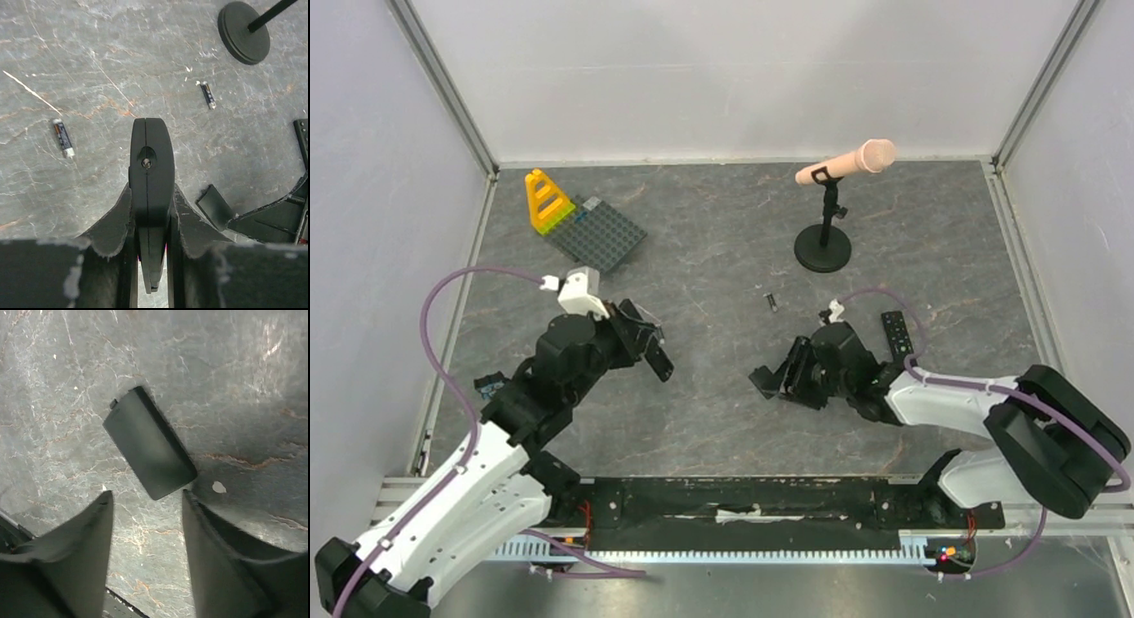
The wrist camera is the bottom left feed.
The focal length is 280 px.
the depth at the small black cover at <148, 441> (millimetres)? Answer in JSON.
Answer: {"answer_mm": 148}
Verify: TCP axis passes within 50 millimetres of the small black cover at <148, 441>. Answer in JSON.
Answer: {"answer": true}
